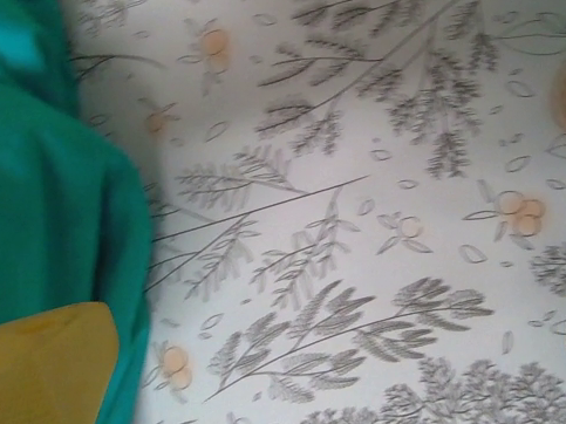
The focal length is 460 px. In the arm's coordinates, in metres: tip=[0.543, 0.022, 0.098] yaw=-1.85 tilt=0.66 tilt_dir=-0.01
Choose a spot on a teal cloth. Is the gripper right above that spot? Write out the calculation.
Teal cloth: pixel (56, 224)
Going straight down, the gripper lands at: (384, 284)
Error right in the picture ≈ -0.103 m
Error up in the picture ≈ 0.022 m
Picture right, in the arm's axes = (cos(yaw), sin(yaw)) = (cos(-1.85), sin(-1.85)) = (-0.276, -0.961)
Picture up, in the arm's axes = (-sin(yaw), cos(yaw)) = (0.961, -0.276)
Move = error right × picture right + error up × picture up = -0.103 × (-0.276, -0.961) + 0.022 × (0.961, -0.276) = (0.050, 0.093) m
New position = tip + move = (0.543, 0.022) + (0.050, 0.093) = (0.593, 0.115) m
Length of the move = √(0.050² + 0.093²) = 0.106 m
Lined up (within 0.02 m)? 0.106 ≥ 0.02, so no
